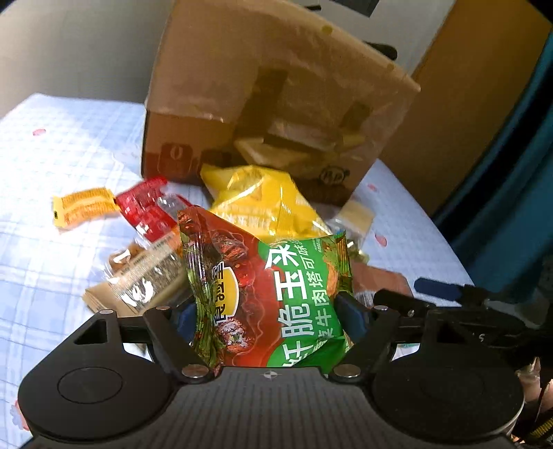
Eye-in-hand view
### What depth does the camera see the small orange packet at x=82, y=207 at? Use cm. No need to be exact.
20 cm

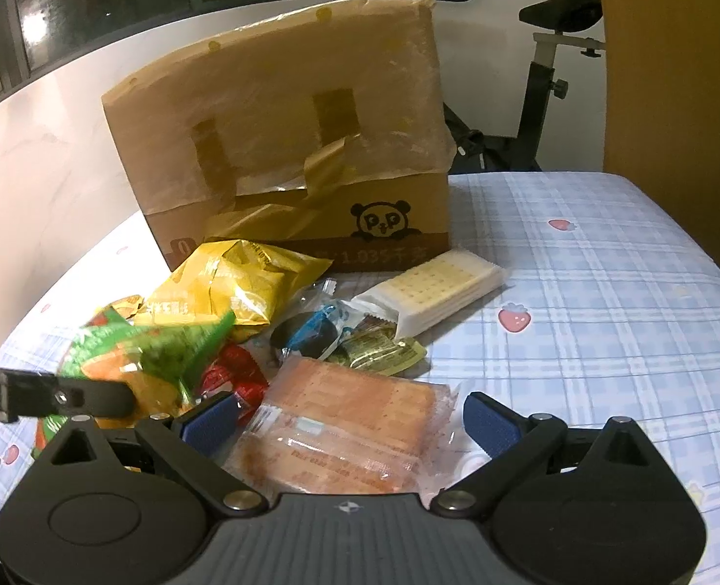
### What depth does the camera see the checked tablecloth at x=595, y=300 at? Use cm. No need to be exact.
24 cm

